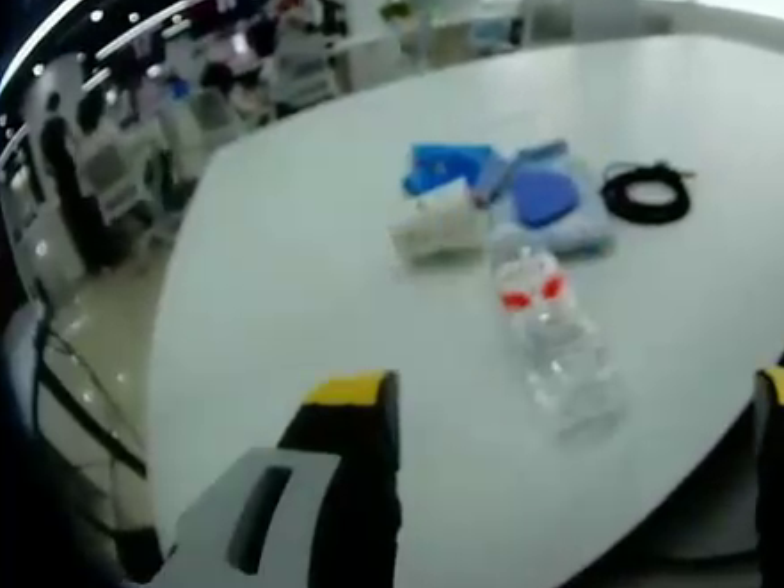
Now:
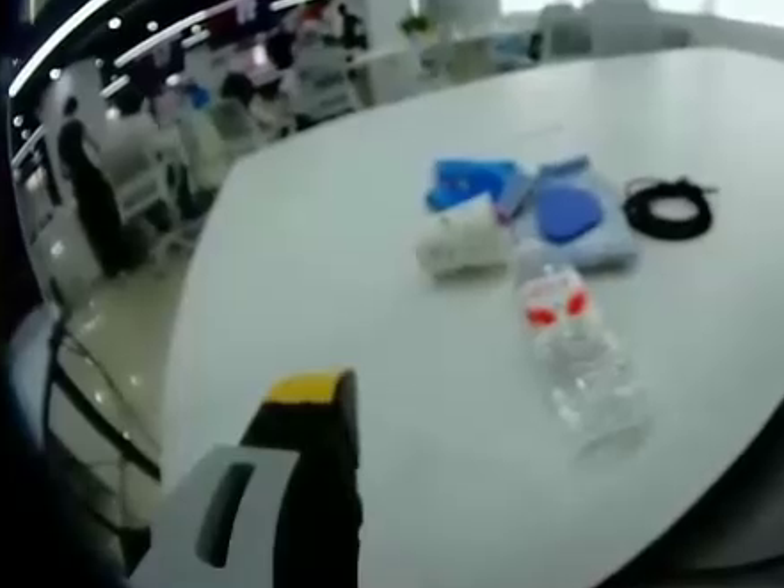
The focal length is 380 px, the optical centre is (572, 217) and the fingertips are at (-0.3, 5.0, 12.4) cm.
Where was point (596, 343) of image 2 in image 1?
[572, 327]
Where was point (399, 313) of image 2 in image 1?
[376, 300]
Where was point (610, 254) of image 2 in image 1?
[587, 238]
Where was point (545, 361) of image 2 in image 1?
[520, 345]
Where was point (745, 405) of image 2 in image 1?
[721, 391]
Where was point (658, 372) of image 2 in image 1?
[634, 356]
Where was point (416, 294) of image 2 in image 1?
[393, 279]
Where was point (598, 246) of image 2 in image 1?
[574, 230]
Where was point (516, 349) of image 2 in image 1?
[491, 333]
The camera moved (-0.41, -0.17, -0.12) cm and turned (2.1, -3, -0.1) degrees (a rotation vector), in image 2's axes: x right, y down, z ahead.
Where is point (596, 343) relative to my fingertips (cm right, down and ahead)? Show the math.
In image 1: (572, 327)
Lens distortion: small
Corrected for the turn = (572, 327) rotated by (-2.1, 3, 0.1) degrees = (592, 342)
Shift in x = 592 - 596 = -4 px, too small to triangulate
Depth by eye ≈ 26.0 cm
Right of the camera ≈ 1.7 cm
Down from the camera ≈ 9.0 cm
Offset = (right, down, depth) - fingertips = (1.7, 9.0, 26.0) - (-0.3, 5.0, 12.4) = (2.0, 4.0, 13.6) cm
Between the fingers? no
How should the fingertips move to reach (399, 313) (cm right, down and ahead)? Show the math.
In image 1: (376, 300)
Lens distortion: too large to triangulate
Depth by eye ≈ 31.6 cm
Right of the camera ≈ -16.0 cm
Down from the camera ≈ 8.9 cm
Offset = (right, down, depth) - fingertips = (-16.0, 8.9, 31.6) - (-0.3, 5.0, 12.4) = (-15.7, 3.9, 19.2) cm
Between the fingers? no
